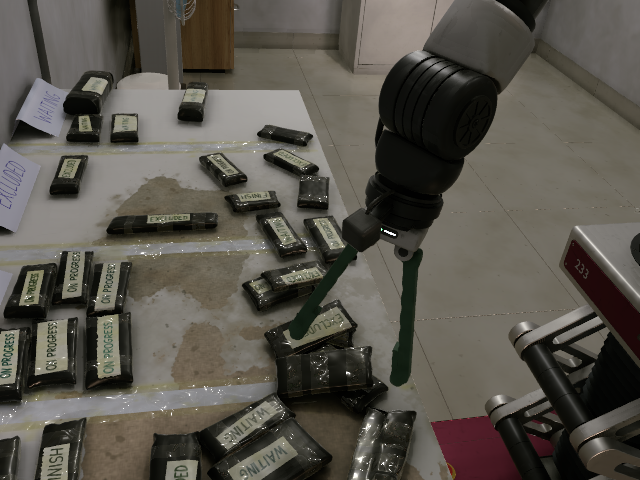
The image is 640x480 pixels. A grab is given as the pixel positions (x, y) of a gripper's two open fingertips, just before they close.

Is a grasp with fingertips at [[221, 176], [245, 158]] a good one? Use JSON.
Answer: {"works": false, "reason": "finger_hits_object"}

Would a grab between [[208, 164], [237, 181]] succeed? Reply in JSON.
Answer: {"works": false, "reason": "too_narrow"}

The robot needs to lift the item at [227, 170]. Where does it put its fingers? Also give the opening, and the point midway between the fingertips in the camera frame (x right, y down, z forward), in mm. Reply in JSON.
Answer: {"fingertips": [[206, 180], [250, 176]], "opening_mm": 80, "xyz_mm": [-165, -112, 1111]}

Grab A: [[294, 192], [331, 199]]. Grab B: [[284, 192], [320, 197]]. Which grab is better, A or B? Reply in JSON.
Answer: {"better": "A", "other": "finger_hits_object"}

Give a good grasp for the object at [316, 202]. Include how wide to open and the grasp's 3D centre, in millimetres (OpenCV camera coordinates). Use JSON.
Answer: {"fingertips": [[293, 193], [332, 196]], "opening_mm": 71, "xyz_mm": [-12, -79, 1087]}

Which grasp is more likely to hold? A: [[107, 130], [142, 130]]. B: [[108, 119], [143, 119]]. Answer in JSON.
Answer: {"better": "A", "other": "off_balance"}

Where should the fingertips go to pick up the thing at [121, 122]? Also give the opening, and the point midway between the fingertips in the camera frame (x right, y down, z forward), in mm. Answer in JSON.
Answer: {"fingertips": [[107, 131], [143, 130]], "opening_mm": 71, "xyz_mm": [-392, -220, 1235]}

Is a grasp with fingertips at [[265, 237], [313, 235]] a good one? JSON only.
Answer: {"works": false, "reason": "blocked"}

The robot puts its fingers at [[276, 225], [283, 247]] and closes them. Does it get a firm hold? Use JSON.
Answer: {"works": false, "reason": "too_narrow"}

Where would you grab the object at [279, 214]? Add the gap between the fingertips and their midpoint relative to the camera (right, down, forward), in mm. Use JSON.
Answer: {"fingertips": [[261, 239], [298, 232]], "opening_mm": 63, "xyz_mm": [-64, -6, 978]}

